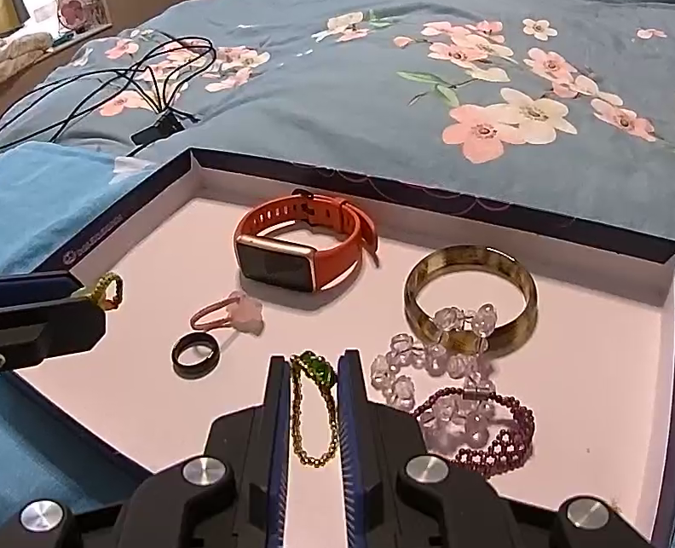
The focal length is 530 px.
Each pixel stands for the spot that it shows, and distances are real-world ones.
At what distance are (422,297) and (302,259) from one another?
59mm

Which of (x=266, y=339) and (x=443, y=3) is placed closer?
(x=266, y=339)

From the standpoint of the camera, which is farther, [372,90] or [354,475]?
[372,90]

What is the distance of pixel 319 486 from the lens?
0.18m

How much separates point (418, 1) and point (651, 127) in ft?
1.54

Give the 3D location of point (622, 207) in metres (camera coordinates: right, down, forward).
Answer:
(0.235, -0.051, 0.383)

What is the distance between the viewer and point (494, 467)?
6.86 inches

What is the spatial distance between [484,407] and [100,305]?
0.464 ft

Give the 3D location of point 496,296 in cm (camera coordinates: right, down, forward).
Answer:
(7.5, 1.1, 24.0)

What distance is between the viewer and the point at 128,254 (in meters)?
0.30

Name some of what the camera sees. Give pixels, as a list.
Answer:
- green bead (314, 408)
- black ring (193, 354)
- pink ring (227, 314)

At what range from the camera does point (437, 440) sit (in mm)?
188

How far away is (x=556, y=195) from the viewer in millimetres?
408

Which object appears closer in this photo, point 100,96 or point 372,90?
point 372,90

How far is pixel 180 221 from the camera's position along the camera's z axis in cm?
31.7

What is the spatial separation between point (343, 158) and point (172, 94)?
0.43 metres

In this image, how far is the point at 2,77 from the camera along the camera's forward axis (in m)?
1.71

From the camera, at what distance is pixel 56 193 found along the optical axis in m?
0.37
